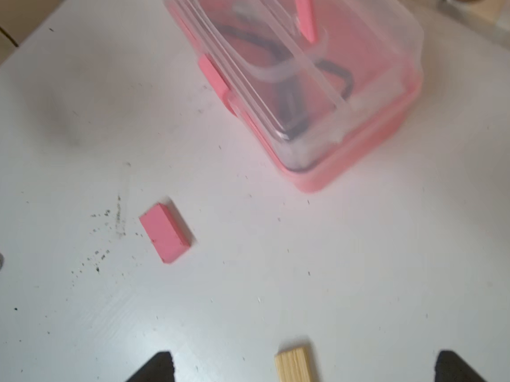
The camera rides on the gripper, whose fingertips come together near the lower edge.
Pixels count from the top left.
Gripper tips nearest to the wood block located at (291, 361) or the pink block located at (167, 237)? The wood block
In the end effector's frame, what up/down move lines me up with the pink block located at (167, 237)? Down: 9.4 cm
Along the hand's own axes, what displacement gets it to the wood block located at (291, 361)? Left: 1.0 cm, then down: 17.2 cm, then forward: 13.3 cm
